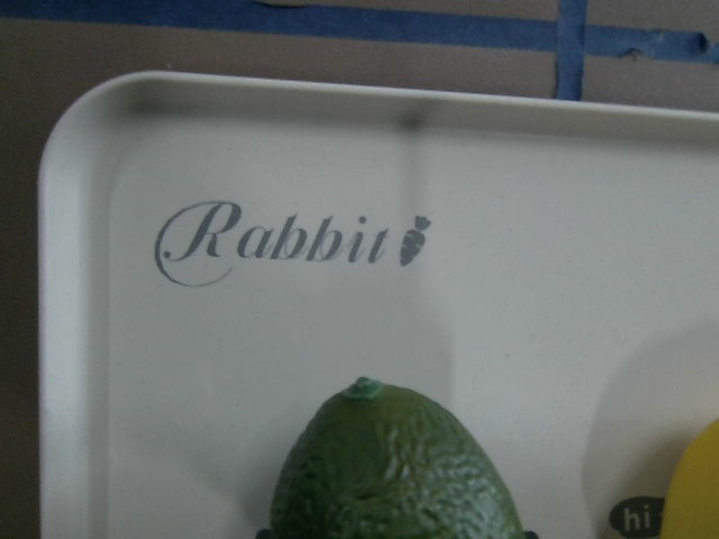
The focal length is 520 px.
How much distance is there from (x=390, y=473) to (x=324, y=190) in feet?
0.29

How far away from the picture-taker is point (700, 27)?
0.18 metres

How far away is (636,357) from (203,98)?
16.8cm

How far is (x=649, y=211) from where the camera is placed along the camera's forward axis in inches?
7.11

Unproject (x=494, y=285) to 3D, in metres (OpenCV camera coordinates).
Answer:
(0.046, 0.004, 0.177)

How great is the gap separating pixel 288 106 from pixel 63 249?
0.08m

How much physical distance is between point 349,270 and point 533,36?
99mm

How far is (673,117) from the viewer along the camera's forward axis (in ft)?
0.56

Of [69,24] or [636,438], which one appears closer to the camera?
[69,24]

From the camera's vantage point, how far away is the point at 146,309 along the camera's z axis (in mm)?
166

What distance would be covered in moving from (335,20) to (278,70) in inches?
0.96

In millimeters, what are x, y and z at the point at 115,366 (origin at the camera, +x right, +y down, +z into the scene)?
(-78, 30, 167)

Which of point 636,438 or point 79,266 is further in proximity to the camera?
point 636,438

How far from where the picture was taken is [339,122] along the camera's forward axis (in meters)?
0.17

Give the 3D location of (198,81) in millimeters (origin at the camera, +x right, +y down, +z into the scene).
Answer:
(-47, -56, 153)

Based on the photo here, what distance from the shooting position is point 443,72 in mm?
172

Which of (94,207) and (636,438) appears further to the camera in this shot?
(636,438)

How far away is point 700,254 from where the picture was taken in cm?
18.3

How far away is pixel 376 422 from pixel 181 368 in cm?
7.5

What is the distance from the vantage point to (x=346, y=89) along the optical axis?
15.8 centimetres

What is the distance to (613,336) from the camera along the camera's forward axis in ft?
0.60
